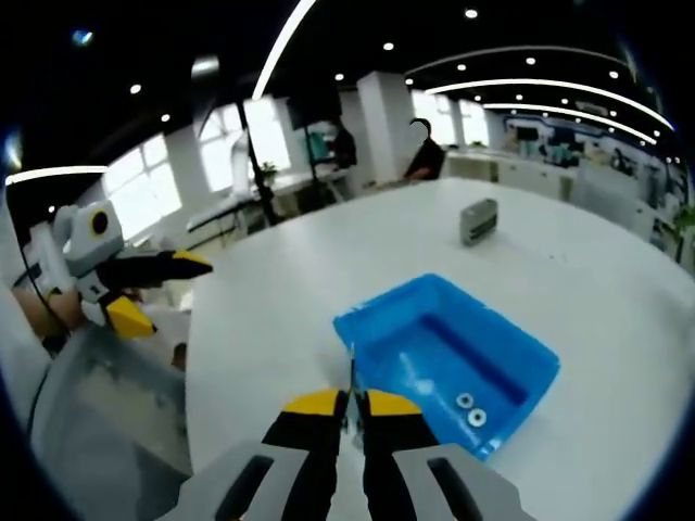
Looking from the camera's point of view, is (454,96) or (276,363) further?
(454,96)

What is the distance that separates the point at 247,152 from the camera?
0.636 m

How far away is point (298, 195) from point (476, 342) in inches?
106.44

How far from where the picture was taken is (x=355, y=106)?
3547 millimetres

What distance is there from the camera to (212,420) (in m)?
0.172

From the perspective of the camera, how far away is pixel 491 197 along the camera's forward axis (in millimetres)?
662

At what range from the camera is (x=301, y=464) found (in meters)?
0.046

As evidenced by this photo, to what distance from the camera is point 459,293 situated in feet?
0.677

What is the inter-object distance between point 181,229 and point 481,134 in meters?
7.468

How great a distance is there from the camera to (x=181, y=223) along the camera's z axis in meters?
3.113

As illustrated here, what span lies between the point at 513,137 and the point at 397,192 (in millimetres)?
4942

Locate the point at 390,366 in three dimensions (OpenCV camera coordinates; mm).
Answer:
(39, 88, 210)

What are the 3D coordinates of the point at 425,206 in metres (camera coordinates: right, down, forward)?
(0.221, -0.208, 0.635)

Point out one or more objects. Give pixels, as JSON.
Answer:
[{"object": "tweezers", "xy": [353, 378]}]

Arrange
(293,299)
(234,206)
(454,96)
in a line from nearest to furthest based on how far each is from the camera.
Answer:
(293,299) → (234,206) → (454,96)

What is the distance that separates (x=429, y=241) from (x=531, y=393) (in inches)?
13.67

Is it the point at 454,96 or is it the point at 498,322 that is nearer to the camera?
the point at 498,322

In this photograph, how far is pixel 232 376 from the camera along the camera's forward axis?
0.740 feet
